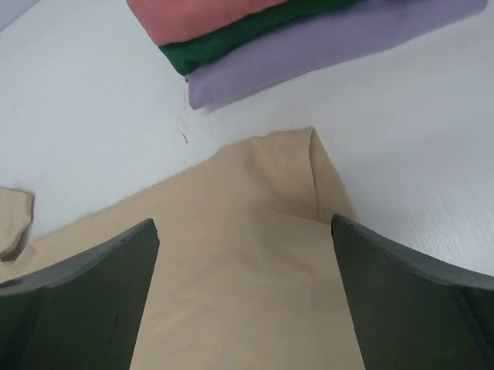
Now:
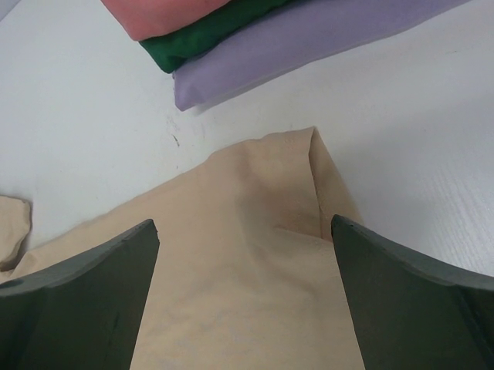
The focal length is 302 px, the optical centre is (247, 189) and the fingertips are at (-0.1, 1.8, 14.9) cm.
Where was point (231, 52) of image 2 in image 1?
[243, 58]
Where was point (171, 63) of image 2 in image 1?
[187, 67]
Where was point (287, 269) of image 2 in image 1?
[288, 251]
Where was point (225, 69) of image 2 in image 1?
[237, 74]
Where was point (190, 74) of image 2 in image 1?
[204, 77]
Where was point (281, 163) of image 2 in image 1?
[283, 158]
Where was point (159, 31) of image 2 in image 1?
[180, 38]
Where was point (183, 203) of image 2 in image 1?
[189, 195]
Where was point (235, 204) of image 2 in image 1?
[239, 195]
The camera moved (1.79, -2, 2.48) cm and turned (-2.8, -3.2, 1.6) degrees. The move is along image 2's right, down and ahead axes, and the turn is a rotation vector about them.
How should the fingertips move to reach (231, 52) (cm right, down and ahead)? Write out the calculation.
Same point in image 1: (243, 58)
Lens distortion: small
Corrected for the turn = (243, 58) rotated by (2.8, 3.2, -1.6) degrees = (256, 40)
Shift in x = 256 - 231 = 25 px
Pixels from centre = 256 - 247 = 9 px
Depth = (focal length * move right - pixels from centre * move ahead) / shift = (302 * 1.79 - 9 * 2.48) / 25 = (540.58 - 22.32) / 25 = 518.26 / 25 = 20.7 cm
Right of the camera = (x - centre x) * depth / focal length = (231 - 247) * 20.7 / 302 = -1.1 cm
Down from the camera = (y - centre y) * depth / focal length = (52 - 189) * 20.7 / 302 = -9.4 cm
From the fingertips = (right, down, depth) - fingertips = (-1.1, -9.4, 20.7) - (-0.1, 1.8, 14.9) = (-1.0, -11.2, 5.8) cm
Is that point where the fingertips would close? no
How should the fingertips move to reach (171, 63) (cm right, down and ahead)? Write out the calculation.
Same point in image 1: (187, 67)
Lens distortion: small
Corrected for the turn = (187, 67) rotated by (2.8, 3.2, -1.6) degrees = (200, 52)
Shift in x = 200 - 171 = 29 px
Pixels from centre = 200 - 247 = -47 px
Depth = (focal length * move right - pixels from centre * move ahead) / shift = (302 * 1.79 - (-47) * 2.48) / 29 = (540.58 - (-116.56)) / 29 = 657.14 / 29 = 22.7 cm
Right of the camera = (x - centre x) * depth / focal length = (171 - 247) * 22.7 / 302 = -5.7 cm
Down from the camera = (y - centre y) * depth / focal length = (63 - 189) * 22.7 / 302 = -9.5 cm
From the fingertips = (right, down, depth) - fingertips = (-5.7, -9.5, 22.7) - (-0.1, 1.8, 14.9) = (-5.6, -11.3, 7.8) cm
Is that point where the fingertips would close? no
